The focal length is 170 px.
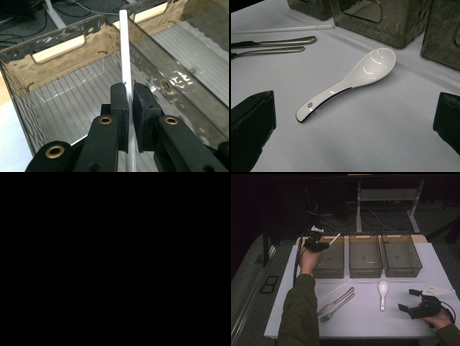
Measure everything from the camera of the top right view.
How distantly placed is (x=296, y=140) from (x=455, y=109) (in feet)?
0.448

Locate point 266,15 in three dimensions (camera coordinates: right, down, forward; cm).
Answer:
(-20.4, -18.1, 41.2)

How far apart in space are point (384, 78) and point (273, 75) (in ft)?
0.515

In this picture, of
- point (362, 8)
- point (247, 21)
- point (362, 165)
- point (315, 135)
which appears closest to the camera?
point (362, 165)

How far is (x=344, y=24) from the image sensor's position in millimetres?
293

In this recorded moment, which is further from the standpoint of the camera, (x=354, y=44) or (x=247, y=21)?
(x=247, y=21)

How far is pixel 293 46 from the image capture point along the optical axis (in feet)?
0.934

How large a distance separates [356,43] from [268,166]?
7.84 inches

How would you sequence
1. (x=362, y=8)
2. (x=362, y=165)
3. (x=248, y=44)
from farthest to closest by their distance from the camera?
(x=362, y=8) > (x=248, y=44) > (x=362, y=165)

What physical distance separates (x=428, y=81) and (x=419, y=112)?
44mm

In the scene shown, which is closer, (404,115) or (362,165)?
(362,165)

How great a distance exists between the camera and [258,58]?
275 mm

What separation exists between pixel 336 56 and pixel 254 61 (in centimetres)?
14.4

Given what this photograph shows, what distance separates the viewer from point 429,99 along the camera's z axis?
17.3 centimetres

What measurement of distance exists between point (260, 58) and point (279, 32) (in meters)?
0.085

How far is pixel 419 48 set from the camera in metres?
0.231

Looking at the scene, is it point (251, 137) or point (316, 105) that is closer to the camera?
point (251, 137)

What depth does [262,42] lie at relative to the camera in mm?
303

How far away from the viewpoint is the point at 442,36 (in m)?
0.186

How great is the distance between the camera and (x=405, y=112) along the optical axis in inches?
6.56

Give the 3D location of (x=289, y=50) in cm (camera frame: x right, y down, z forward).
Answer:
(-9.5, -5.9, 27.2)

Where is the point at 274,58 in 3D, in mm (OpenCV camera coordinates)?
(-117, -45, 267)

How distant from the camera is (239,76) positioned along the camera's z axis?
24.9 cm
